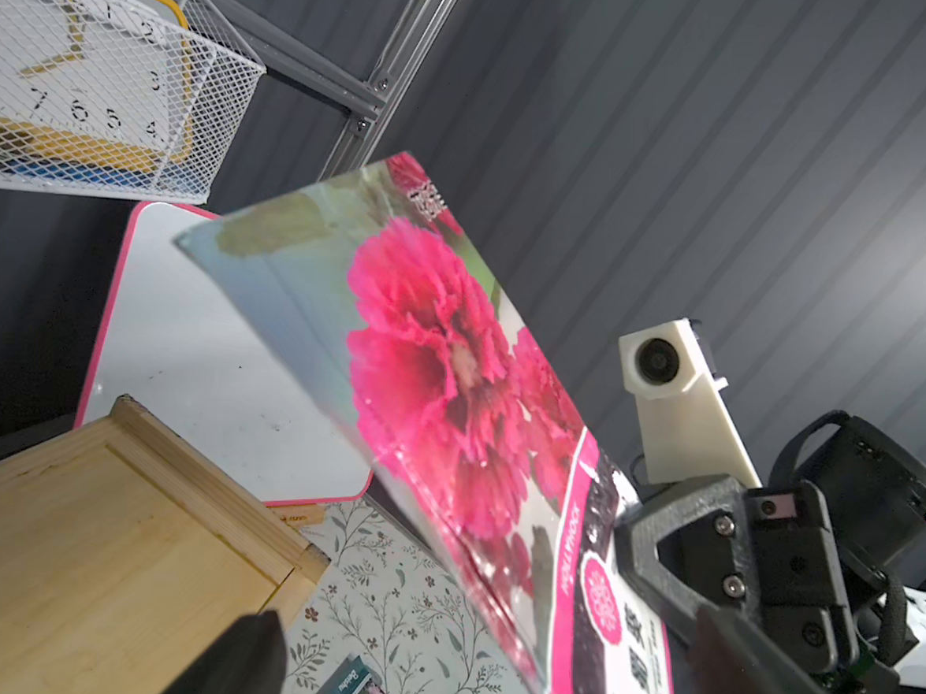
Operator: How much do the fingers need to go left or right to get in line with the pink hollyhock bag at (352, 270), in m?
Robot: 0.025m to the left.
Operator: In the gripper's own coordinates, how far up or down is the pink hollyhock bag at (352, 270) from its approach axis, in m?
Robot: 0.052m up.
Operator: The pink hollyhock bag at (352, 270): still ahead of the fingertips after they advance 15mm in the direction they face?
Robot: Yep.
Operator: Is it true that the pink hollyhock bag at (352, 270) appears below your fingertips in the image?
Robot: Nope.
